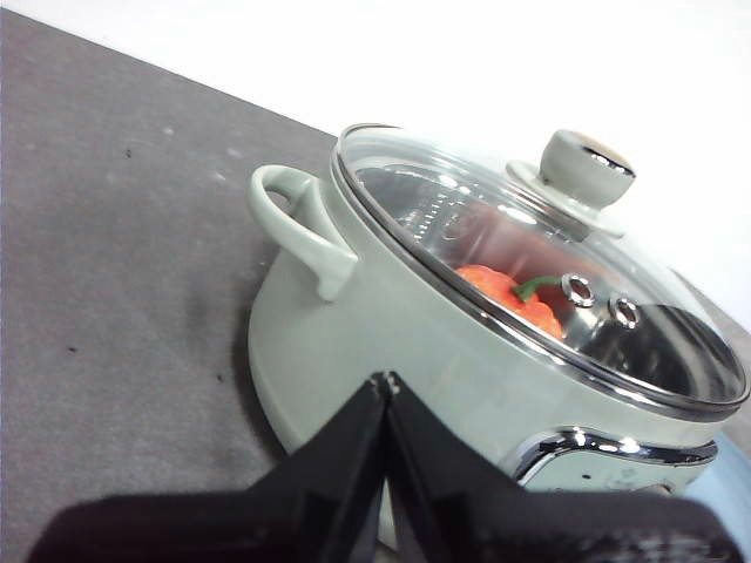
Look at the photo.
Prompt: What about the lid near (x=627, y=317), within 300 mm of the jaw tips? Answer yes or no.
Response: Yes

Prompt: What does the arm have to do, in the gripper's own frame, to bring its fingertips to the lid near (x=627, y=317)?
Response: 142 mm right; 57 mm down; 172 mm forward

